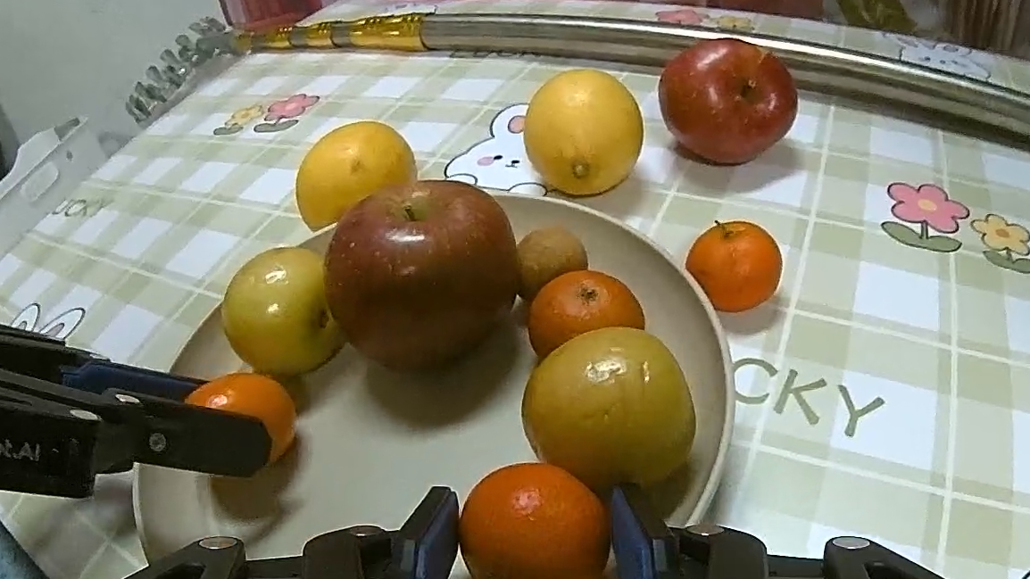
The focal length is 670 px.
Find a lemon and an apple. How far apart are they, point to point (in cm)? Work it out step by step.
Lemon: at (583, 129), depth ≈ 27.1 cm
Apple: at (726, 93), depth ≈ 27.9 cm
Offset across the image ≈ 7.0 cm
Depth offset = 27.9 - 27.1 = 0.8 cm
Distance = sqrt(offset across the image^2 + depth offset^2) = sqrt(7.0^2 + 0.8^2) = 7.0 cm
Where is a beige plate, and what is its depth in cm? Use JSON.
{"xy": [379, 435], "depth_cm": 21.8}
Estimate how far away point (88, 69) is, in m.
1.12
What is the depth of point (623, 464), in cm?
16.5
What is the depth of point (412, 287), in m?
0.20
